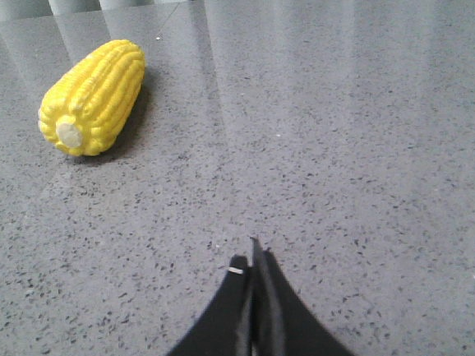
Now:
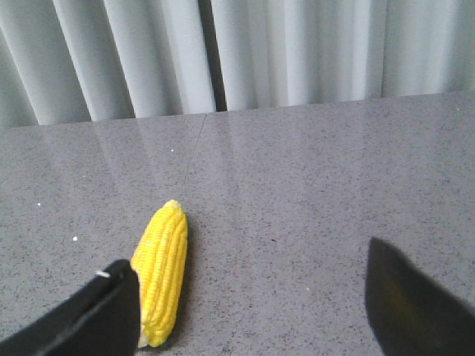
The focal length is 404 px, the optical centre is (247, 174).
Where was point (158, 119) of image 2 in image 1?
[125, 9]
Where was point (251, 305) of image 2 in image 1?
[216, 124]
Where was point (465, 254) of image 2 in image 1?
[472, 71]
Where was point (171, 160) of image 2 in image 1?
[135, 33]
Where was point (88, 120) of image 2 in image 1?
[49, 15]
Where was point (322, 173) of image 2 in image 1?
[306, 30]
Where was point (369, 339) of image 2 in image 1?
[356, 138]
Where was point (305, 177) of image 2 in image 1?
[287, 34]
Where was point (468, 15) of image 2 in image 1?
out of view
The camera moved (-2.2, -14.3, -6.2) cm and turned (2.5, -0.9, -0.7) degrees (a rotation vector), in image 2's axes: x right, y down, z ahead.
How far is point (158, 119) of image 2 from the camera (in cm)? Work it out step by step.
In image 1: (125, 9)
Lens distortion: small
Without the rotation = (125, 9) rotated by (-2.5, 0.9, 0.7) degrees = (136, 29)
Parallax in y = 29 − 119 = -90 px
Pixels from centre = 29 − 174 = -145 px
Depth = (focal length × move down − pixels from centre × move ahead) / parallax = (404 × (-14.3) − (-145) × (-6.2)) / (-90) = (-5777.2 − 899) / (-90) = -6676.2 / (-90) = 74.2 cm
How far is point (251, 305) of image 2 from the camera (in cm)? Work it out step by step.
In image 1: (216, 124)
Lens distortion: small
Without the rotation = (216, 124) rotated by (-2.5, 0.9, 0.7) degrees = (223, 142)
Parallax in y = 142 − 305 = -163 px
Pixels from centre = 142 − 174 = -32 px
Depth = (focal length × move down − pixels from centre × move ahead) / parallax = (404 × (-14.3) − (-32) × (-6.2)) / (-163) = (-5777.2 − 198.4) / (-163) = -5975.6 / (-163) = 36.7 cm
